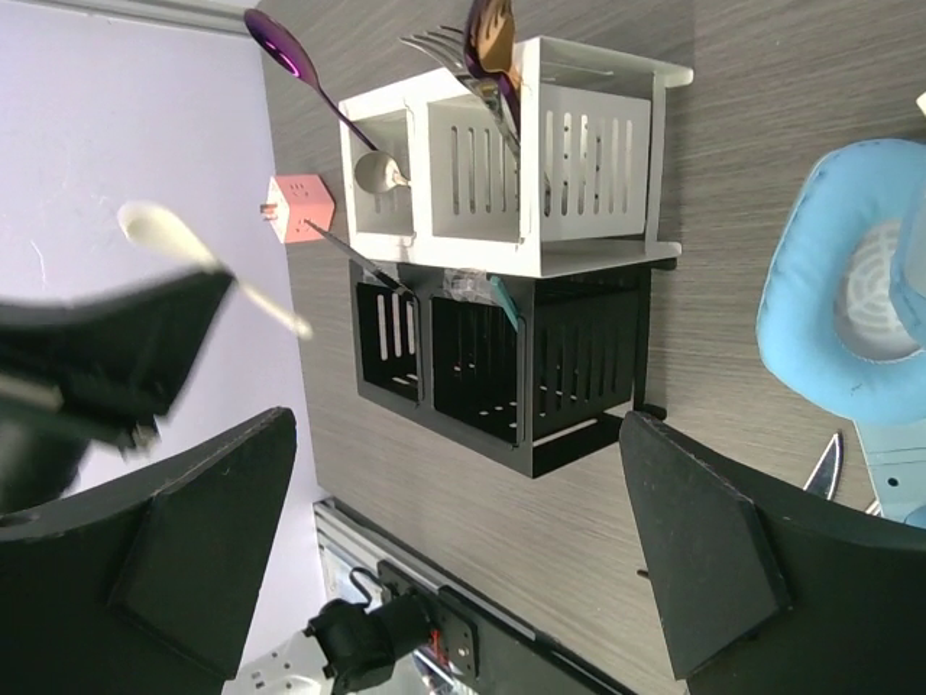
For the fingers to line up with the copper fork near (485, 32), the hand should shift 1.0 cm to the right.
Only counting the approach direction, the copper fork near (485, 32) is forward of the fingertip plane by 15.1 cm.
